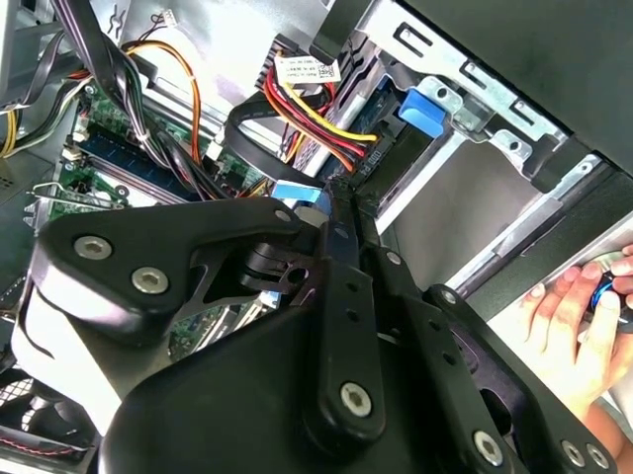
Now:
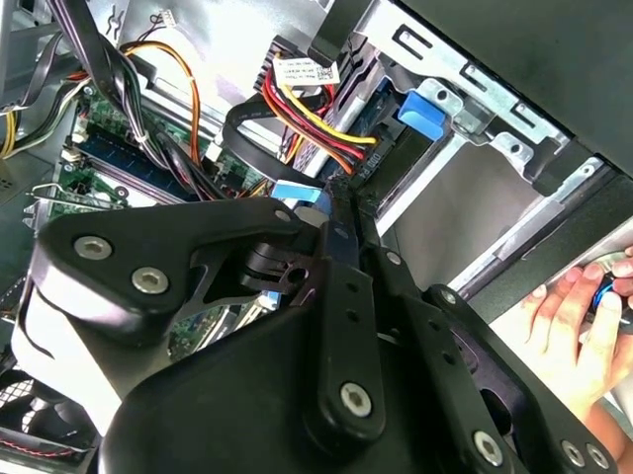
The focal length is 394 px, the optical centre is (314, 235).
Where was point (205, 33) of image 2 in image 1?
[205, 32]
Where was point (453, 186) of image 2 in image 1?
[452, 184]
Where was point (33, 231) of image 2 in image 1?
[33, 230]
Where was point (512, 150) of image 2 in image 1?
[511, 147]
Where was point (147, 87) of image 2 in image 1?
[148, 86]
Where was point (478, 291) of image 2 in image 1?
[477, 288]
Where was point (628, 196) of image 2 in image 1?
[626, 192]
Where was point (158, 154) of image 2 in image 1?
[159, 153]
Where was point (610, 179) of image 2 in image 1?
[608, 176]
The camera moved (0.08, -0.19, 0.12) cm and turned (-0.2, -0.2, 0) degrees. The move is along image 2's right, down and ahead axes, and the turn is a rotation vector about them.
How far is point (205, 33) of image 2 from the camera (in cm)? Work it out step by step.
Match in image 1: (205, 32)
Lens distortion: small
With the camera's turn undone = (205, 32) rotated by (0.2, 0.2, 0) degrees = (206, 30)
Disparity in y = 30 - 33 = -3 px, too small to triangulate
Estimated depth ~ 26.9 cm
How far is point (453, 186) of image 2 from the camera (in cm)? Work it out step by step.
Match in image 1: (452, 184)
Lens distortion: small
With the camera's turn undone = (452, 184) rotated by (0.2, 0.2, 0) degrees = (454, 183)
Disparity in y = 183 - 186 = -3 px, too small to triangulate
Estimated depth ~ 25.1 cm
